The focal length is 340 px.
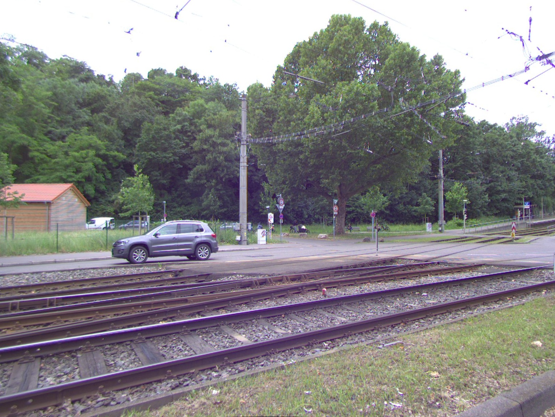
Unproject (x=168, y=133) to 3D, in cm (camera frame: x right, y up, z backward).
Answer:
(-1642, 1077, -5078)

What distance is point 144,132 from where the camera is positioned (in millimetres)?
51709

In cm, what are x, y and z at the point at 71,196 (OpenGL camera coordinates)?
(-2027, 110, -3309)

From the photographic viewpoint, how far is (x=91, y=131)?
52760mm

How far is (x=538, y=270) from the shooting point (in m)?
11.5

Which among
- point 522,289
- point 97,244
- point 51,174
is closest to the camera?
point 522,289

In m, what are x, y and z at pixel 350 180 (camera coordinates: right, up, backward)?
(7.71, 2.84, -36.53)

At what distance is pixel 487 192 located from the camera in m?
63.8

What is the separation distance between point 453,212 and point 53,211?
55.9m

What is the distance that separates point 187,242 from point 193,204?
1566 inches

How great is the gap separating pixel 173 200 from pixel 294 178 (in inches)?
882

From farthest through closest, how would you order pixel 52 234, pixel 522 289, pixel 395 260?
pixel 52 234 → pixel 395 260 → pixel 522 289

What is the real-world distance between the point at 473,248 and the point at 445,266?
26.5 ft

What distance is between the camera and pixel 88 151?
47.4 metres

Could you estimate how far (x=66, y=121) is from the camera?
56.0 metres

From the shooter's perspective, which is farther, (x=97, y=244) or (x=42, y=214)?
(x=42, y=214)

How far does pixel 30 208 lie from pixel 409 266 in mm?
31909

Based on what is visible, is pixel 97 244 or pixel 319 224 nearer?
pixel 97 244

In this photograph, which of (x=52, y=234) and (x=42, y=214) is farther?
(x=42, y=214)

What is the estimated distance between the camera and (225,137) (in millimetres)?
51595

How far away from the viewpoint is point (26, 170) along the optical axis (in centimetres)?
4767

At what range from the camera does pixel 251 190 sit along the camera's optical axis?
5634 cm

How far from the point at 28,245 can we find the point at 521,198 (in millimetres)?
70060
